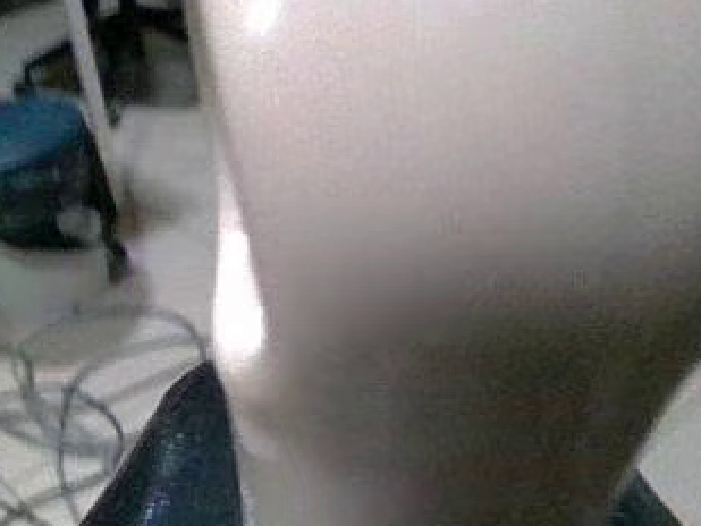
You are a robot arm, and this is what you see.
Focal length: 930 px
Q1. Tell me the distance from the viewpoint to the handle seen at <504, 150>. Reply in plain English.
A1. In camera coordinates, the handle seen at <504, 150> has a depth of 56 mm.

Q2. If I'm looking through this camera, how far away is point <600, 35>? Reply in plain English.
A2. From where the picture was taken, point <600, 35> is about 58 mm away.

Q3. What is the distance between the camera and point <438, 107>? Reply in plain English.
A3. The distance between the lens and point <438, 107> is 56 mm.

Q4. Looking at this photo, what's the depth of point <597, 32>? Reply in plain English.
A4. The z-distance from the camera to point <597, 32> is 58 mm.

Q5. Guess how far point <370, 119> is from the lens. Reply in plain English.
A5. The camera sees point <370, 119> at a depth of 57 mm.

Q6. How far is point <600, 35> away from point <420, 57>? Reply in plain English.
A6. The Euclidean distance from point <600, 35> to point <420, 57> measures 11 mm.

Q7. Could you estimate how far point <420, 57> is from the camera? Reply in plain English.
A7. From the lens, point <420, 57> is about 57 mm away.

